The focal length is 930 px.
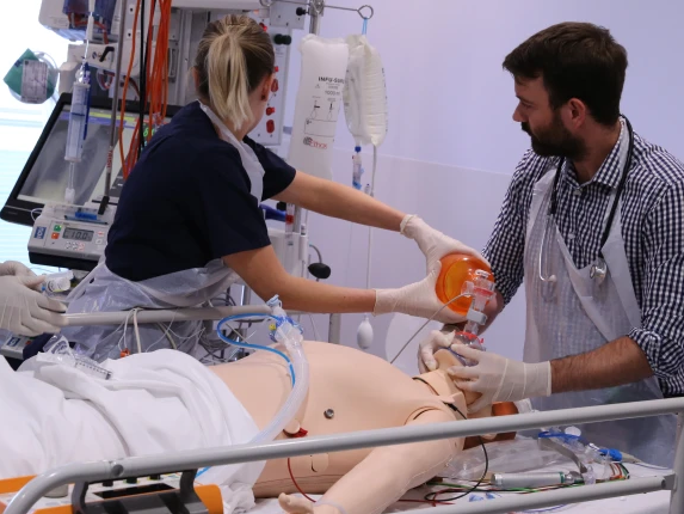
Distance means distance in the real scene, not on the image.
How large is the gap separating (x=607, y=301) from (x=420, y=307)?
475 millimetres

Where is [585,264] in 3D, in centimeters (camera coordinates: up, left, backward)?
(-2, -63, -244)

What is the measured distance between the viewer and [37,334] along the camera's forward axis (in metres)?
2.02

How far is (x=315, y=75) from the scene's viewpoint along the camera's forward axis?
334cm

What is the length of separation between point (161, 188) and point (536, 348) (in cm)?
113

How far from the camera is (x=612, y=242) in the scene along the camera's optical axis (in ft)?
7.72

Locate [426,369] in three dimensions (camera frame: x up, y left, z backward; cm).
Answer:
(-29, -22, -239)

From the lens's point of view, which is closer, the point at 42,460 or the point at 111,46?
the point at 42,460

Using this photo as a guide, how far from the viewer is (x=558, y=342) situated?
2520 mm

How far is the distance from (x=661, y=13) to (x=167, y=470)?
2.48m

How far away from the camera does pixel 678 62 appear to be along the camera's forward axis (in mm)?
2982

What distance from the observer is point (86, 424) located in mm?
1663

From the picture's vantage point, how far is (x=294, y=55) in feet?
17.8

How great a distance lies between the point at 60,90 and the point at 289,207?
1.36 m

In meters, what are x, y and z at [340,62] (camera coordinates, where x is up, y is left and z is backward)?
(0.70, 0.00, -3.35)

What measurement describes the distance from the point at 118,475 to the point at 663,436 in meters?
1.72

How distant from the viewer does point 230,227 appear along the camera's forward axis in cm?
223

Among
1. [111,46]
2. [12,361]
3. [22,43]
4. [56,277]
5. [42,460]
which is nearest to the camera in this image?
[42,460]

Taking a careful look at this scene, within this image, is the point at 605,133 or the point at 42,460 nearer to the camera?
the point at 42,460

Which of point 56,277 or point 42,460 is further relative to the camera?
point 56,277

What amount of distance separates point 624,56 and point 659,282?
0.60 metres

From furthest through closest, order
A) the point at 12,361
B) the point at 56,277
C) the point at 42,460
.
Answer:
the point at 12,361
the point at 56,277
the point at 42,460

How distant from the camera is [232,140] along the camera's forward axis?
234cm
